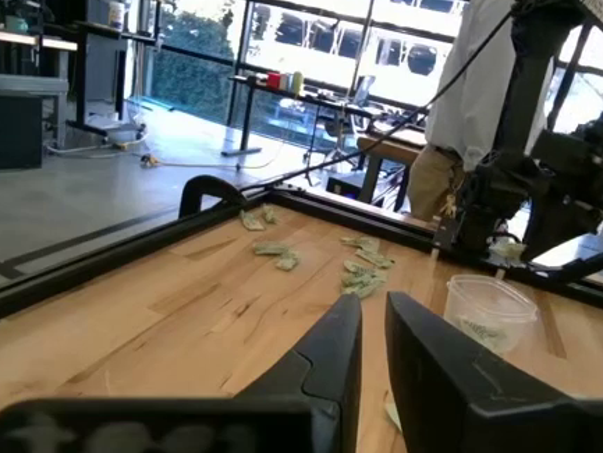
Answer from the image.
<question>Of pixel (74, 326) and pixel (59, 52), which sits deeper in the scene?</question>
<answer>pixel (59, 52)</answer>
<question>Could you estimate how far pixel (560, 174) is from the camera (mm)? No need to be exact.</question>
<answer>445</answer>
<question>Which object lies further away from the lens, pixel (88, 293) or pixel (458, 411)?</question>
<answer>pixel (88, 293)</answer>
